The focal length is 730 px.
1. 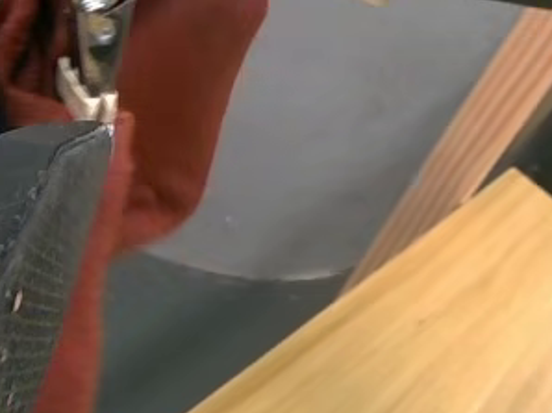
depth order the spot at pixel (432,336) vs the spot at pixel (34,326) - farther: The spot at pixel (432,336).
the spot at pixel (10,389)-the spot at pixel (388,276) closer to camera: The spot at pixel (10,389).
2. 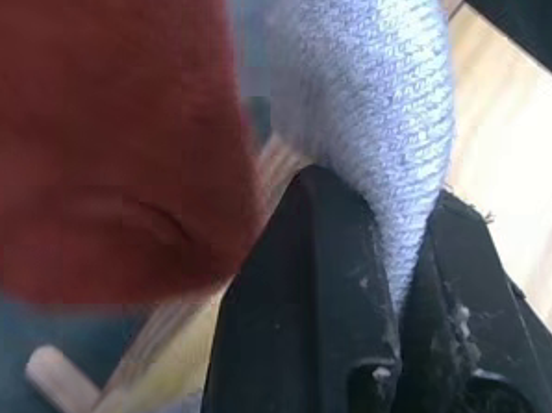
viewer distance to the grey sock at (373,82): 7.0 centimeters.
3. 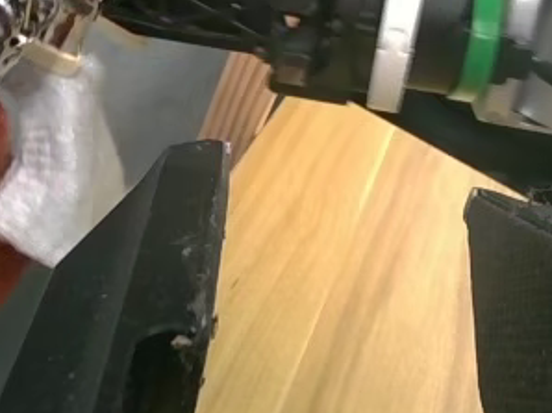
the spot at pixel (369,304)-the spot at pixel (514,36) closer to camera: The spot at pixel (514,36).
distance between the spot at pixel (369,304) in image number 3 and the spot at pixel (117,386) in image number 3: 43.7 centimeters.
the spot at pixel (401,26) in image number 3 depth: 20.6 centimeters.
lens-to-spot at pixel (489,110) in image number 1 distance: 59.1 centimeters.
